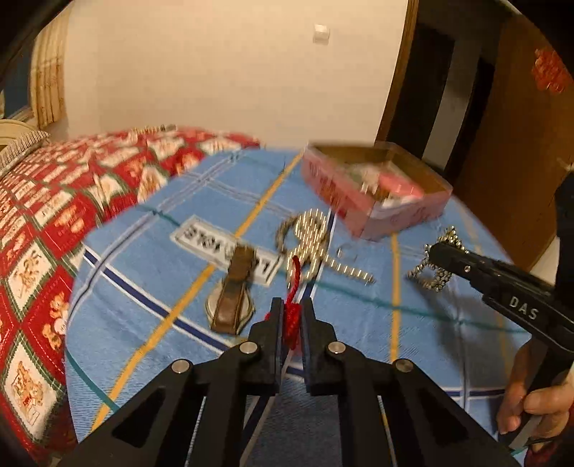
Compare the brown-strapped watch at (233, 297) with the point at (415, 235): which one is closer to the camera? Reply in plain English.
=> The brown-strapped watch at (233, 297) is in front.
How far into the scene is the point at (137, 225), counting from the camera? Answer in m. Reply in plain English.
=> Looks like 0.168 m.
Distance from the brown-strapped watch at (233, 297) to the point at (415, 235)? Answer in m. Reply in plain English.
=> Estimated: 0.231 m.
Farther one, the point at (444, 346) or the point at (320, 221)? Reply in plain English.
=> My answer is the point at (320, 221).
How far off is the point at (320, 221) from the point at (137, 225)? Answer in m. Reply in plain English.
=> 0.179 m or so.
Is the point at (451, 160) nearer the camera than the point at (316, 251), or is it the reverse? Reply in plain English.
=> It looks like the point at (316, 251) is nearer.
